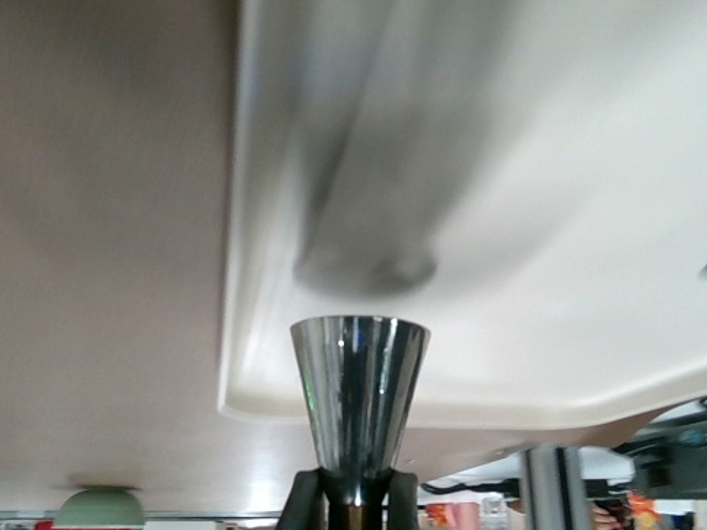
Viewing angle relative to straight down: 63°
